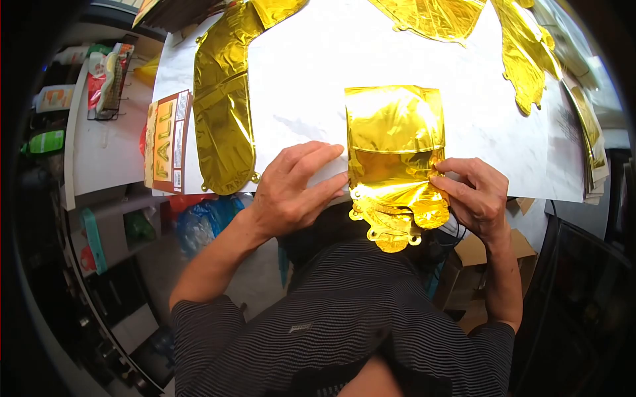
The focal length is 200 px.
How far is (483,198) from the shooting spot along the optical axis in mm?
187

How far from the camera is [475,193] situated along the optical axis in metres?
0.194

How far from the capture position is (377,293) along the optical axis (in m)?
0.266

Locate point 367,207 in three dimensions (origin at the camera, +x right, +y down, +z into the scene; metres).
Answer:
(0.054, -0.004, 0.258)

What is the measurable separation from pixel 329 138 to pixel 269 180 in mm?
96

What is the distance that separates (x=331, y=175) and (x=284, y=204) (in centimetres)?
8.1

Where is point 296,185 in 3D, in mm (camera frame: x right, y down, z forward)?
(-30, -28, 216)

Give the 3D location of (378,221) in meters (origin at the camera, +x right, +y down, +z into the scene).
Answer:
(0.066, 0.013, 0.246)

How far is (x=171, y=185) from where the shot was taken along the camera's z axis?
317 millimetres

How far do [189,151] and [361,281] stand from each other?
0.380 metres

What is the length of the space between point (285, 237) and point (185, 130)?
35.9 centimetres

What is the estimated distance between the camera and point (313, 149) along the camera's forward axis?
0.698 feet

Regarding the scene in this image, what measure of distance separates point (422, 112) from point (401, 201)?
12.0 centimetres

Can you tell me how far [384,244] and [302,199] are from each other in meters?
0.109

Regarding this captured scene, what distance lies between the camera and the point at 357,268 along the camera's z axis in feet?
1.145

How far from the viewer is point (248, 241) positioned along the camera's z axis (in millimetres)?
277

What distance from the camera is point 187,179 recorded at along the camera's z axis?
0.316 metres

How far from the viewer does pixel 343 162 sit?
0.879ft
